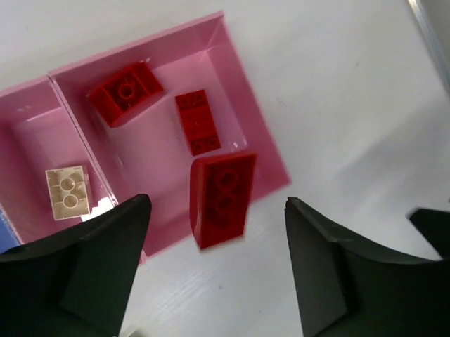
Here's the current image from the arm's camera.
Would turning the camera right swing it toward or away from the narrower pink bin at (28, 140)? away from
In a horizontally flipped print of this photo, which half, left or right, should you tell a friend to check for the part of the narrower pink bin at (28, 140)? right
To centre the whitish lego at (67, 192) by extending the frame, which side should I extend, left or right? left
